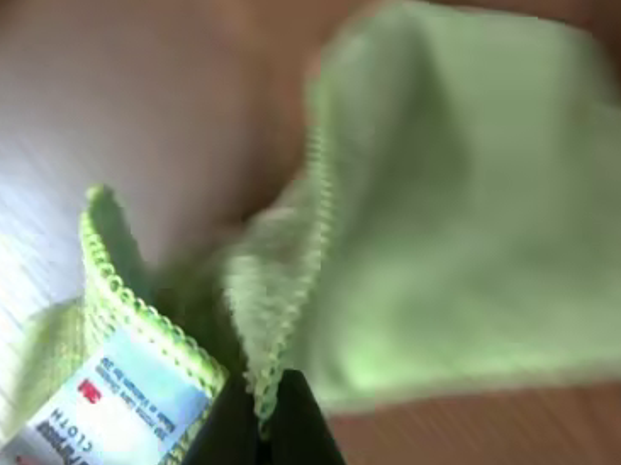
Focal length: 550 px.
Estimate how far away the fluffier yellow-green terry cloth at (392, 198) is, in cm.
22.3
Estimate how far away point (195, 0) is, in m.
0.21
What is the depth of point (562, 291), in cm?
22.7
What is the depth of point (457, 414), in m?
0.23
